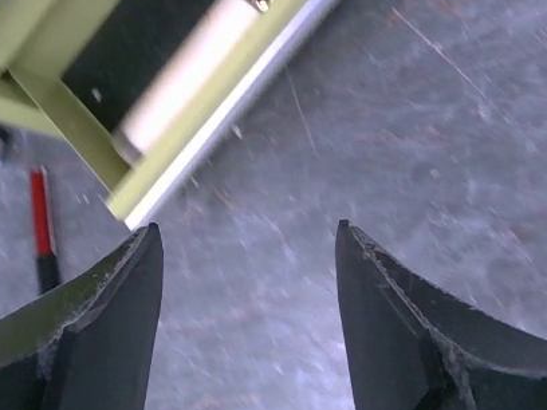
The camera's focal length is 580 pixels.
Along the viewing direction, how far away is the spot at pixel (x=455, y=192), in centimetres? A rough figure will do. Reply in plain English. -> The spot at pixel (x=455, y=192) sits 30cm from the camera.
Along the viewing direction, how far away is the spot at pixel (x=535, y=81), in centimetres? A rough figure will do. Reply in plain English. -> The spot at pixel (x=535, y=81) sits 29cm from the camera.
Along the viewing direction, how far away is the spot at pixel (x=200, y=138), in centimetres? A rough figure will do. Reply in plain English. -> The spot at pixel (x=200, y=138) sits 30cm from the camera.
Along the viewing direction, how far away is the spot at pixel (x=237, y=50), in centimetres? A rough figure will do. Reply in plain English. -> The spot at pixel (x=237, y=50) sits 29cm from the camera.
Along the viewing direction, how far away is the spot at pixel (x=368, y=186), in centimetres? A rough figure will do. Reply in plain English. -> The spot at pixel (x=368, y=186) sits 32cm from the camera.
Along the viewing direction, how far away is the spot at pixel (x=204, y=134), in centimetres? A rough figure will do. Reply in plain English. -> The spot at pixel (x=204, y=134) sits 30cm from the camera.
